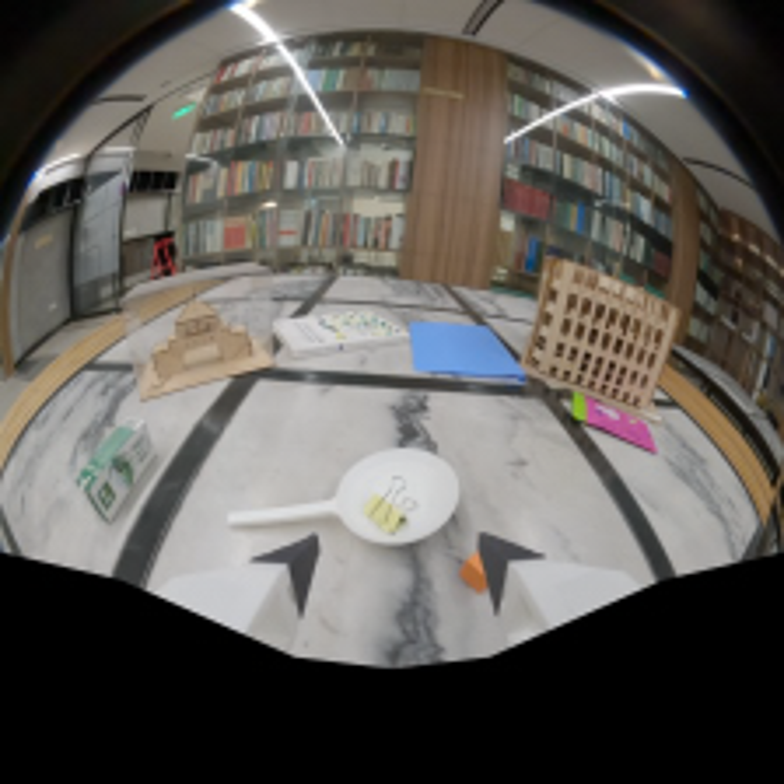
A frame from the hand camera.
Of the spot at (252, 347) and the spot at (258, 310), the spot at (258, 310) is higher.
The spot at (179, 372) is 17 mm above the table.
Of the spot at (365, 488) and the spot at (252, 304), the spot at (252, 304) is higher.
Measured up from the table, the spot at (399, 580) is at 0 mm.
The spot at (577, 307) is 175 mm above the table.
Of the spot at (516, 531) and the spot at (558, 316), the spot at (558, 316) is higher.
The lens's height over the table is 250 mm.
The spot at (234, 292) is 142 mm above the table.
